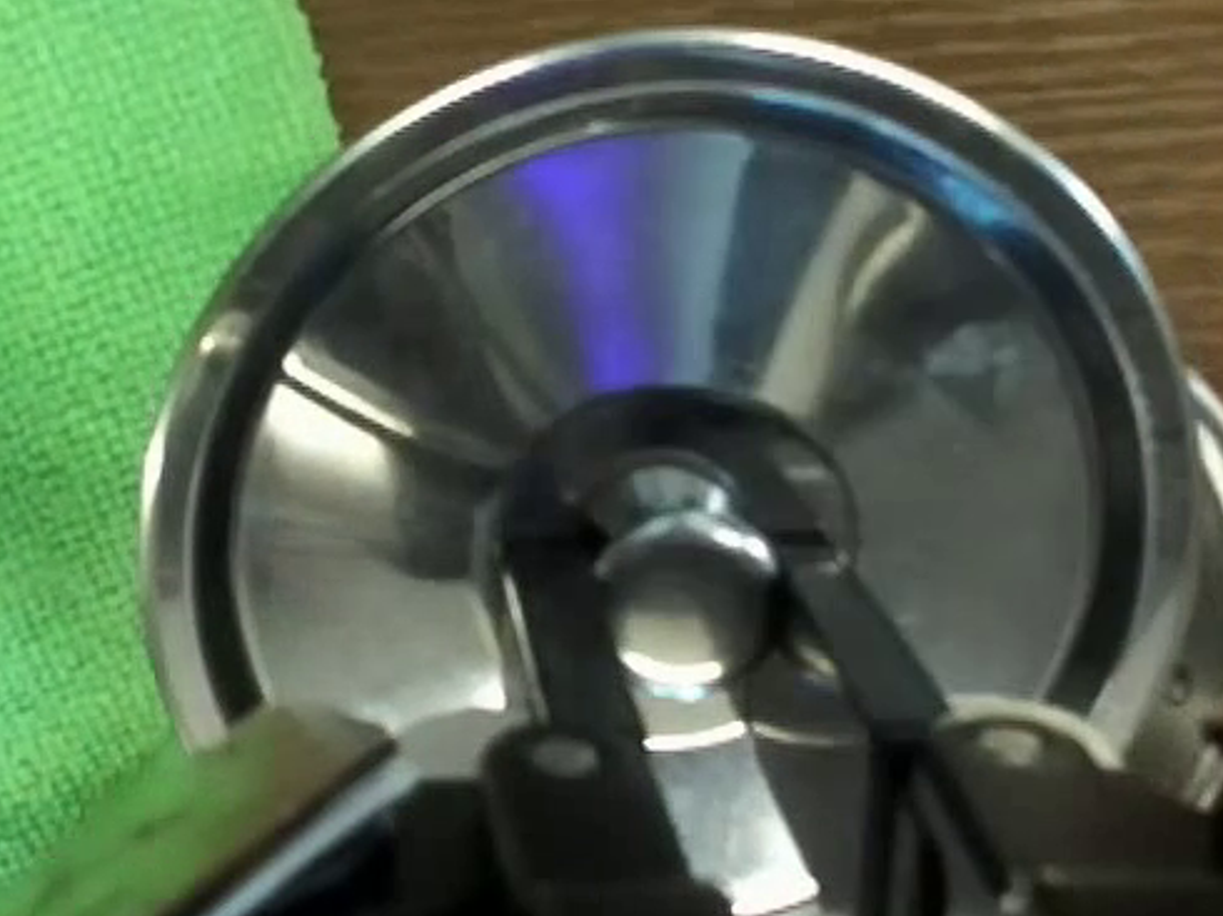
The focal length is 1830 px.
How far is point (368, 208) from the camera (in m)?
0.17
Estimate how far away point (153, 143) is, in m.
0.22
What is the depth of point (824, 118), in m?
0.17
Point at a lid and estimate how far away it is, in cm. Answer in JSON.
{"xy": [687, 208], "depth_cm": 17.3}
